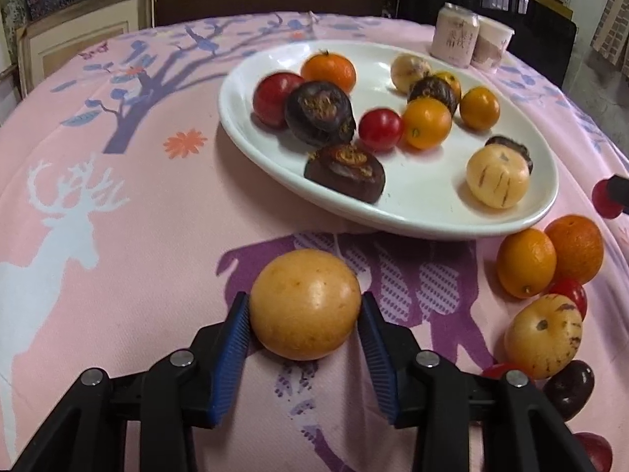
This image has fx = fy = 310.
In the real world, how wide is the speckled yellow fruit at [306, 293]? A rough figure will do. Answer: 41 millimetres
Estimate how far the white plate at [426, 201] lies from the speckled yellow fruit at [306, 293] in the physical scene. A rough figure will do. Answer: 103 millimetres
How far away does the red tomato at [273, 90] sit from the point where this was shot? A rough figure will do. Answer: 181 millimetres
